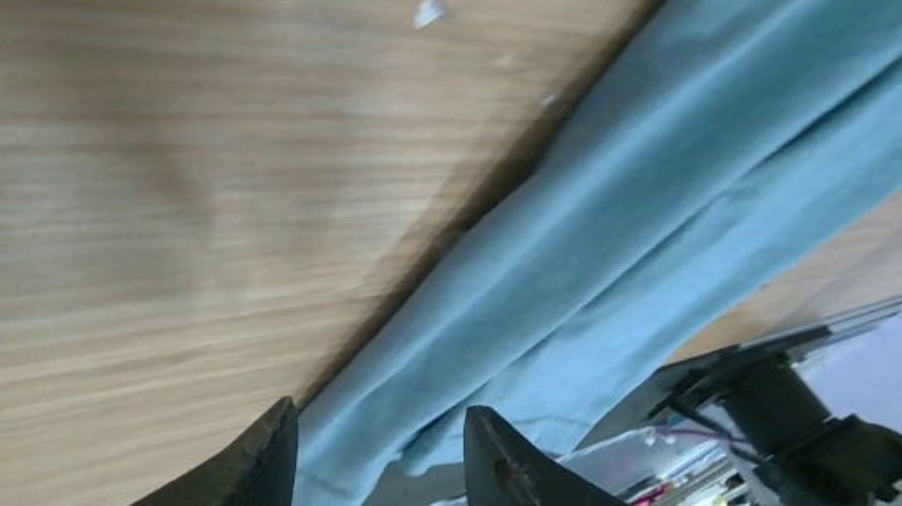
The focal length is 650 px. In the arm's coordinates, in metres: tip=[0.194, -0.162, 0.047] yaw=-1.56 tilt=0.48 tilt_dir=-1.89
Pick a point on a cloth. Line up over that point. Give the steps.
Cloth: at (758, 116)
Where the gripper would land: (316, 279)
Gap right in the image: about 0.130 m
Gap up in the image: about 0.016 m
Image right, in the arm's axes = (cos(yaw), sin(yaw)) = (cos(-1.56), sin(-1.56)) = (0.011, -1.000)
Image up, in the arm's axes = (-sin(yaw), cos(yaw)) = (1.000, 0.011)
Move = gap right * image right + gap up * image up = 0.130 * (0.011, -1.000) + 0.016 * (1.000, 0.011) = (0.017, -0.130) m
Target = tip + move = (0.194, -0.162) + (0.017, -0.130) = (0.211, -0.292) m
Distance to move = sqrt(0.017^2 + (-0.130)^2) = 0.131 m
Lined up already (within 0.02 m)? 0.131 >= 0.02, so no
